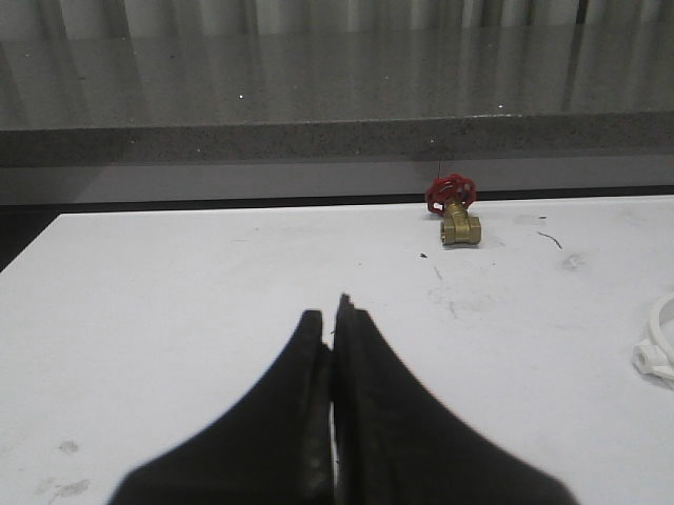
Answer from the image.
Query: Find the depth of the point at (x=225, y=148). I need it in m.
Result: 0.547
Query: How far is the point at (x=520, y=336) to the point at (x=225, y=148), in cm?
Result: 34.5
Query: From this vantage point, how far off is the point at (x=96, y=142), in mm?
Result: 542
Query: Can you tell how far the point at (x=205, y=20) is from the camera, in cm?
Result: 107.3
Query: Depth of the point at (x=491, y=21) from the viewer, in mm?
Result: 1082
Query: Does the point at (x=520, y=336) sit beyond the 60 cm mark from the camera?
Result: No
